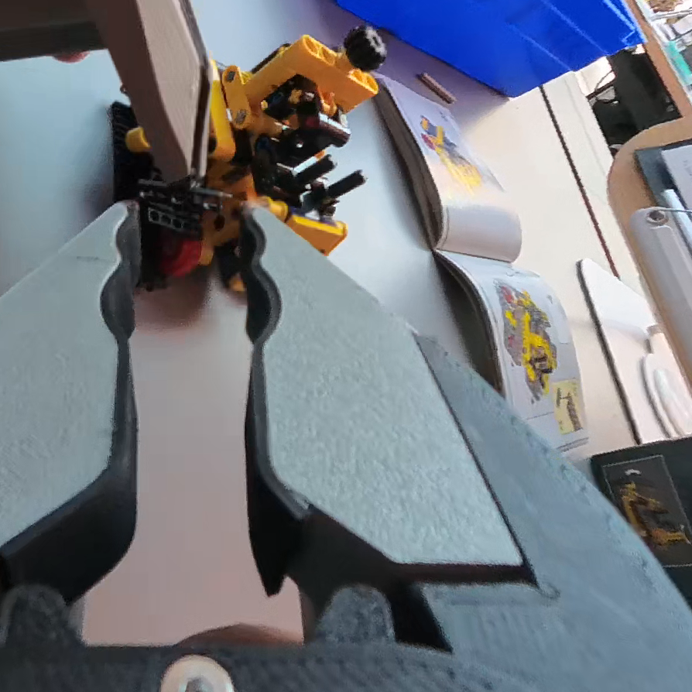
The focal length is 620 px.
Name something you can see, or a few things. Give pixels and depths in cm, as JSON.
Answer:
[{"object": "model", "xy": [286, 121], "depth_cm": 19.3}]

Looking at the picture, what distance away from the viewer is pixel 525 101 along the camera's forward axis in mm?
638

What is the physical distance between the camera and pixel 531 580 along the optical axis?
7.3cm

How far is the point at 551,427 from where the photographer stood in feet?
1.265

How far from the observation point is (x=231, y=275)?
214mm
